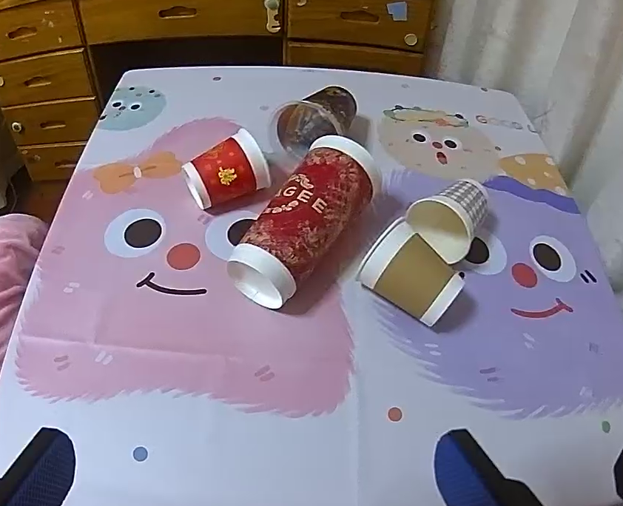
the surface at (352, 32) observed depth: 42.9 inches
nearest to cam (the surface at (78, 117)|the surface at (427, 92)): The surface at (427, 92)
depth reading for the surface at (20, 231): 25.5 inches
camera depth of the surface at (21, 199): 56.5 inches
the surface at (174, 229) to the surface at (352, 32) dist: 33.4 inches
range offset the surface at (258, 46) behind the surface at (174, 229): 25.1 inches
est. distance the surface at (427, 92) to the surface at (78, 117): 41.4 inches
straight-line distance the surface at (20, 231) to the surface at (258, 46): 31.1 inches
